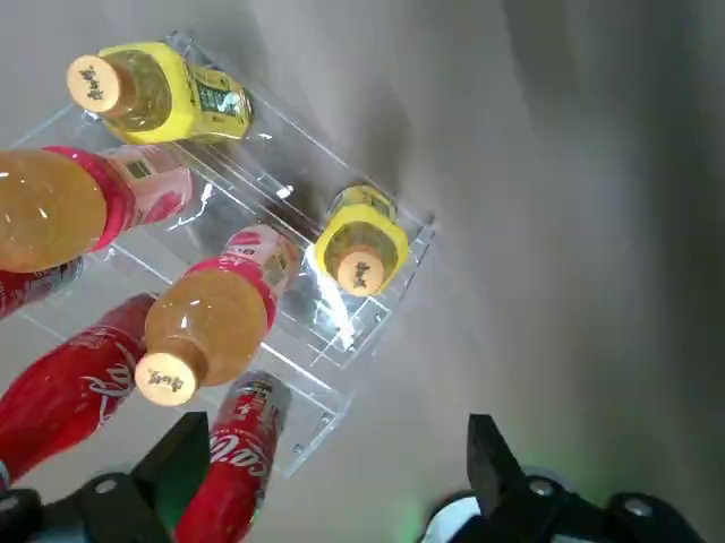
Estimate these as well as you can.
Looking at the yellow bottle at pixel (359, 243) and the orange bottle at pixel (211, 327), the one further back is the yellow bottle.
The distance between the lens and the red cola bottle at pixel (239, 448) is 27.6 centimeters.
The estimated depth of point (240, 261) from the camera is 28.5 centimeters.
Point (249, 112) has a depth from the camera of 43.8 centimeters.
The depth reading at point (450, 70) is 43.1 centimeters.
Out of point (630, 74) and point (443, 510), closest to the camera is point (630, 74).
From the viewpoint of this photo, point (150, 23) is 42.0 centimeters away.
